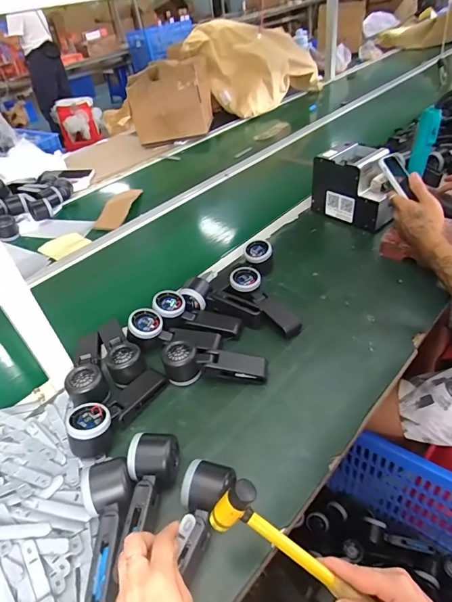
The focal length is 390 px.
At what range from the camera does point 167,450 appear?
0.498 metres

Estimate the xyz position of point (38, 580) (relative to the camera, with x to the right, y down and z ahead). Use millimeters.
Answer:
(-207, 309, 436)

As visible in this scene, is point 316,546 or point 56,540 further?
point 316,546

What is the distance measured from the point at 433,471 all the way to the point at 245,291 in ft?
1.828

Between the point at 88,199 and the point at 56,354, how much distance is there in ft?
2.617

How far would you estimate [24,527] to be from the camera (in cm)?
47.4

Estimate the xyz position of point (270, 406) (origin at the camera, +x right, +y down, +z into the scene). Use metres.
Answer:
(0.066, 0.157, 0.587)

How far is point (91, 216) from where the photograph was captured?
50.98 inches

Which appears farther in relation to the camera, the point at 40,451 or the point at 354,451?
the point at 354,451

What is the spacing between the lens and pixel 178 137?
1555 mm

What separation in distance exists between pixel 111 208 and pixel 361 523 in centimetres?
106.7

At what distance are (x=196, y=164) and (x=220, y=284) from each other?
3.262 feet

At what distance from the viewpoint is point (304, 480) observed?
1.635 feet

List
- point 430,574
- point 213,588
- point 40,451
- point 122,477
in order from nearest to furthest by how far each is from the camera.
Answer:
point 213,588 < point 122,477 < point 40,451 < point 430,574

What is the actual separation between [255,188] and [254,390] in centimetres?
155.0

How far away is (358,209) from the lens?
914 millimetres

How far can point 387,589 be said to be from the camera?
35.1 centimetres

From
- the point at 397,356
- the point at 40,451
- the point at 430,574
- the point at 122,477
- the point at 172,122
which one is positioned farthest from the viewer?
the point at 172,122

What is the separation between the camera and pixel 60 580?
436 millimetres

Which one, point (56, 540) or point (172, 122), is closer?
point (56, 540)

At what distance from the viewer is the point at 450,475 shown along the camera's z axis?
2.668ft

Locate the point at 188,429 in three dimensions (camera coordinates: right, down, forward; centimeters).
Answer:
(-5.6, 19.1, 58.4)

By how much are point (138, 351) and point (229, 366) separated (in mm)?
148
